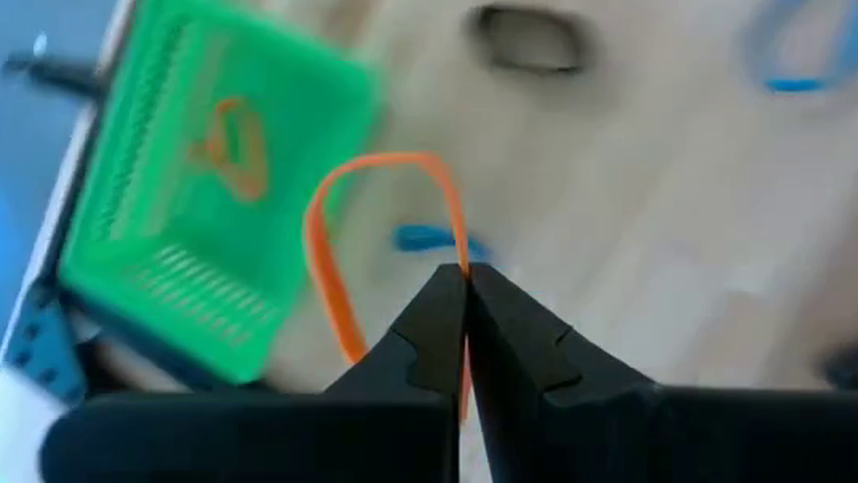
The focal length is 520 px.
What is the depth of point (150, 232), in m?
0.281
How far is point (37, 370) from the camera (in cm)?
30.6
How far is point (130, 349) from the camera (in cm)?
30.6
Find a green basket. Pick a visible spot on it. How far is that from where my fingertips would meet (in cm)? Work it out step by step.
Where the fingertips would meet: at (468, 290), depth ≈ 11.0 cm
Green basket: at (184, 251), depth ≈ 29.4 cm
Forward = object depth - fingertip depth = 29.4 - 11.0 = 18.4 cm
Right of the fingertips ≈ -14.4 cm
Down from the fingertips ≈ 1.1 cm
Straight-line distance = √(forward² + right² + down²) = √(18.4² + (-14.4)² + 1.1²) = 23.4 cm
